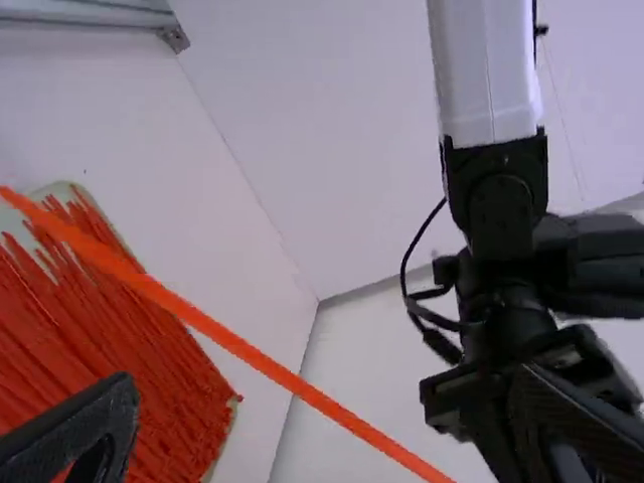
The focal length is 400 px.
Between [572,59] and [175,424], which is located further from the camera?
[572,59]

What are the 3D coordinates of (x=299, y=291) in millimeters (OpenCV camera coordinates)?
(-54, 102, 893)

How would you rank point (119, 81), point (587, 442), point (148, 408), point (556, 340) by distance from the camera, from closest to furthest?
point (587, 442)
point (556, 340)
point (148, 408)
point (119, 81)

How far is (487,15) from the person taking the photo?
8.13 inches

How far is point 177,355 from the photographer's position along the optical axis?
0.49 metres

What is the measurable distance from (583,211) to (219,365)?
2.423 ft

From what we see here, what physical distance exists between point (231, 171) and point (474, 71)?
63.9 cm

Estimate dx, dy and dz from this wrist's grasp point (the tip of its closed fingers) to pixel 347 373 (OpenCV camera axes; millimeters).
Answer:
(45, 205, 646)

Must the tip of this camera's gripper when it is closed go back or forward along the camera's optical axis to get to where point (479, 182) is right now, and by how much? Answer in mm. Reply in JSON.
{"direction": "forward", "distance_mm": 138}

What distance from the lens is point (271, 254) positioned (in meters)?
0.83

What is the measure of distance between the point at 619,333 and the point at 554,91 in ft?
1.38

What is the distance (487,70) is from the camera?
8.49 inches

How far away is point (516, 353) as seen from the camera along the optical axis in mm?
211

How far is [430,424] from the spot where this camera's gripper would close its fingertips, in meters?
0.16

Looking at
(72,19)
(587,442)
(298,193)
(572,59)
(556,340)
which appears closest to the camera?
(587,442)

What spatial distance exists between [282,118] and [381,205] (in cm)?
26.9

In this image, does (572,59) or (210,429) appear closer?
(210,429)

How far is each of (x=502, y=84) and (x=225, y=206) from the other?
0.58m

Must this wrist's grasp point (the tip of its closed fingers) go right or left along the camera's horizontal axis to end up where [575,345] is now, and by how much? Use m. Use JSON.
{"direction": "right", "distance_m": 0.124}

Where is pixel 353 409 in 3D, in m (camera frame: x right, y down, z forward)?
(0.051, 0.272, 0.657)

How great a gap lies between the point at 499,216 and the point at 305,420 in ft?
1.86

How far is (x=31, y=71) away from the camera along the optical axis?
17.47 inches

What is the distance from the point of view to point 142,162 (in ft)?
1.84

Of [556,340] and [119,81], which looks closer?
[556,340]

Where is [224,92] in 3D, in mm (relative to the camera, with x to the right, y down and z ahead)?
(-192, -300, 765)

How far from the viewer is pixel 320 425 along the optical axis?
65.8cm

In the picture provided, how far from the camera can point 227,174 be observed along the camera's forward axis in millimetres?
777
